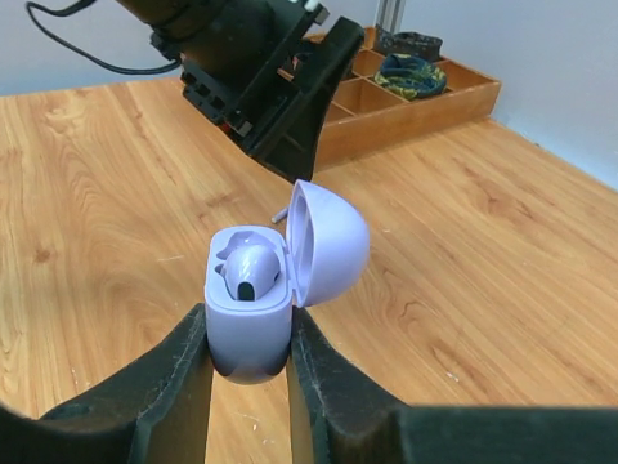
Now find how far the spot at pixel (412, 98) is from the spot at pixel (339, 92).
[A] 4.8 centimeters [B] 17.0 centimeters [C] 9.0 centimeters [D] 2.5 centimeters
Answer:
C
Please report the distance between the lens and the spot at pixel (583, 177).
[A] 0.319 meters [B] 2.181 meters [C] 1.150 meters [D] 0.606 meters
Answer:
D
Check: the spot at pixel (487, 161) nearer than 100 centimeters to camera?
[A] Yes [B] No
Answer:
A
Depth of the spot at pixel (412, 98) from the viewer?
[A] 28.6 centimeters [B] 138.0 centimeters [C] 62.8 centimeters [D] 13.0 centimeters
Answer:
C
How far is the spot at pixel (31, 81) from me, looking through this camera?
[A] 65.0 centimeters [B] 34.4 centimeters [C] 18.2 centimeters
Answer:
A
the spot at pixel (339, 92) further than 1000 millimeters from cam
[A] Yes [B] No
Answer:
B
